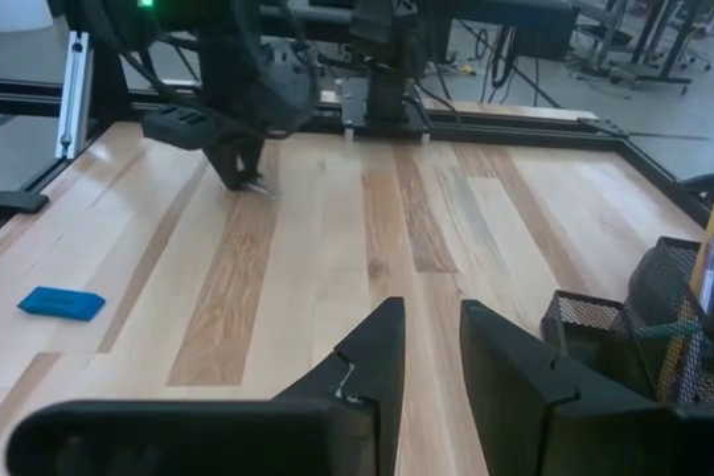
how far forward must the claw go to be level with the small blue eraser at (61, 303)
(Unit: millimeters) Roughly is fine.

roughly 174 millimeters

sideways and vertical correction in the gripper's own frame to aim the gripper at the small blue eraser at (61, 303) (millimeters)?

left 249 millimeters; down 93 millimeters

